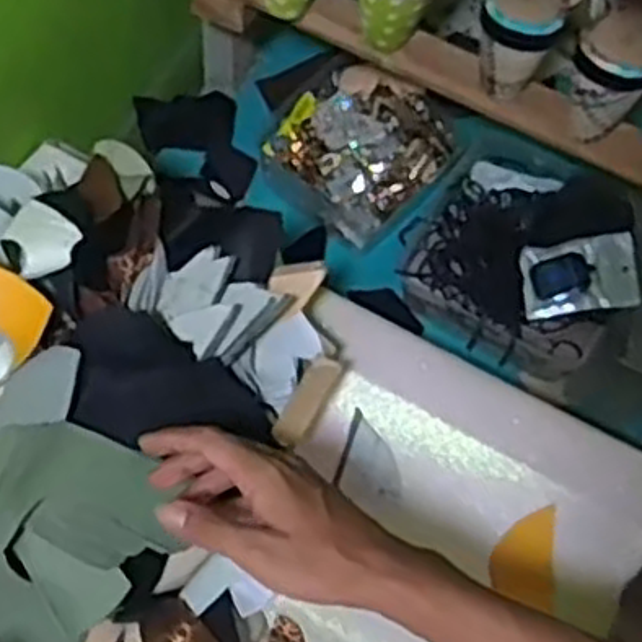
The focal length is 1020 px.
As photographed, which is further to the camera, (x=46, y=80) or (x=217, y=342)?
(x=46, y=80)

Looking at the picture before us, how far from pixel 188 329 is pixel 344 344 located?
18.1 cm

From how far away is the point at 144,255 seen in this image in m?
0.700

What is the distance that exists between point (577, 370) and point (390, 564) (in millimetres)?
534

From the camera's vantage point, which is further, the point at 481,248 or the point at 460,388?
the point at 481,248

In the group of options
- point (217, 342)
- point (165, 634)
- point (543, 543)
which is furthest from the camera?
point (543, 543)

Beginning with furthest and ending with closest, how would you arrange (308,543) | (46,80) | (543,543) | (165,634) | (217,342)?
1. (46,80)
2. (543,543)
3. (217,342)
4. (165,634)
5. (308,543)

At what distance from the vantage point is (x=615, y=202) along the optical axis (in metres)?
1.004

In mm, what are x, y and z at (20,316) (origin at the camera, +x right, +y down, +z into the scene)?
(-197, -3, 654)

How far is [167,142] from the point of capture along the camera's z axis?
1.095 m

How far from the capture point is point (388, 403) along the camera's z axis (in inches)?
32.84

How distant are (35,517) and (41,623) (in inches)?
2.65

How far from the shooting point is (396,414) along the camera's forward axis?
32.73 inches

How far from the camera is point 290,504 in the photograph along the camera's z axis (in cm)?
52.0

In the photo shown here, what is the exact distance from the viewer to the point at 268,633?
75.1 cm

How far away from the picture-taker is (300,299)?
73.5 cm

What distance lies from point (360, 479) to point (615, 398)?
12.67 inches

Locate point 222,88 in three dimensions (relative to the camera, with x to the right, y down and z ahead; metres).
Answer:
(-0.106, -0.247, 1.101)

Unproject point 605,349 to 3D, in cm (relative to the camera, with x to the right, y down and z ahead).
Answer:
(26.8, 2.8, 98.8)

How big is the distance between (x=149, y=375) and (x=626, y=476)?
1.300 feet

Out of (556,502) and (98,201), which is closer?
(98,201)

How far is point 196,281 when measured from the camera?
708 mm

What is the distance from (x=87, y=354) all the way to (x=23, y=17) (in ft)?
1.009
